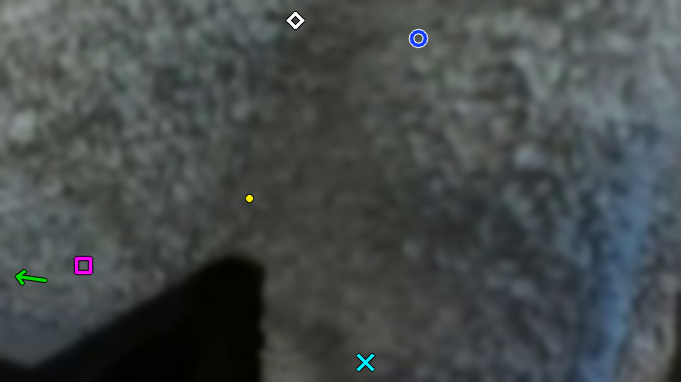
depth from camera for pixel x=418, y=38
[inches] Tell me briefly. Close to 4.6 inches.
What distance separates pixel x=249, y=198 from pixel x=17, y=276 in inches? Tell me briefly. Straight line: 1.4 inches.
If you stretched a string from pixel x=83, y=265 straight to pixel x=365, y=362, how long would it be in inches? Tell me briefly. 1.8 inches
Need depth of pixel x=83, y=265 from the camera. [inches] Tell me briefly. The camera is 5.1 inches from pixel x=83, y=265.
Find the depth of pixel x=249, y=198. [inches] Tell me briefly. Somewhere near 5.2 inches.
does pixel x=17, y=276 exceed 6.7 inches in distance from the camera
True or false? False.
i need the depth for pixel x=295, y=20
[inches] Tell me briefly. Around 4.7 inches.
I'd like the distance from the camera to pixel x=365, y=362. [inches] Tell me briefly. Close to 5.3 inches.
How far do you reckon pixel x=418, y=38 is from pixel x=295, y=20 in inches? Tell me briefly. Just about 0.7 inches.
